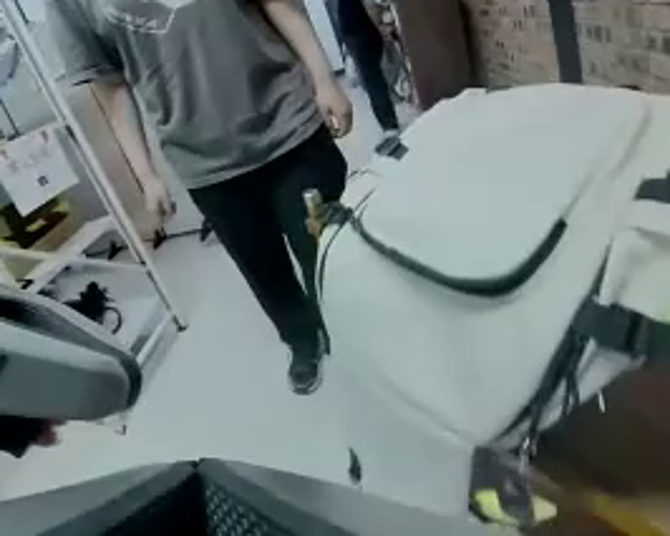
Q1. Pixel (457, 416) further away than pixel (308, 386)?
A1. No.

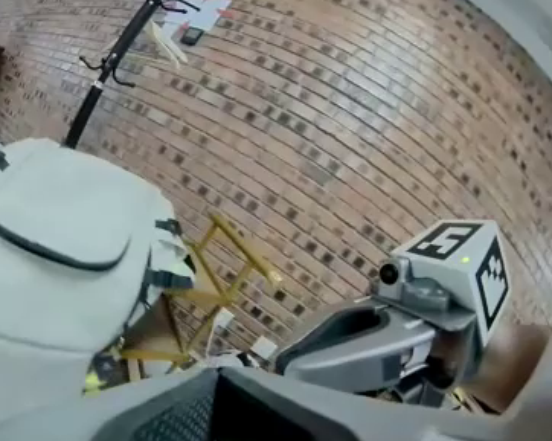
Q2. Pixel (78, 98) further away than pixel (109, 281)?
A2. Yes.

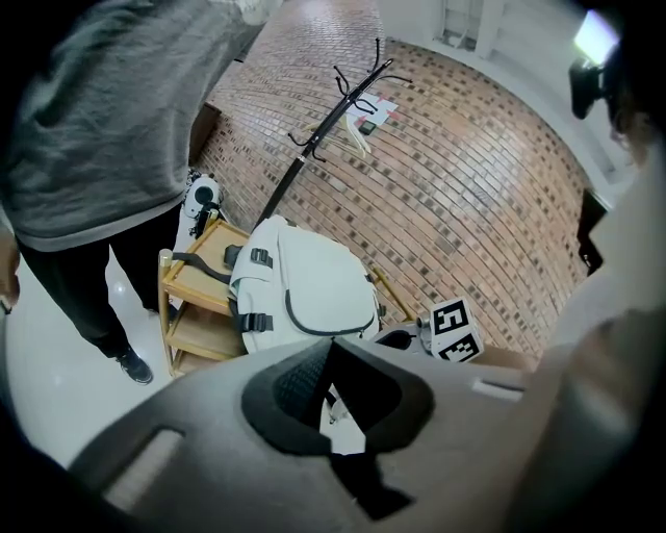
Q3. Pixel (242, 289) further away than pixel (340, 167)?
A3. No.

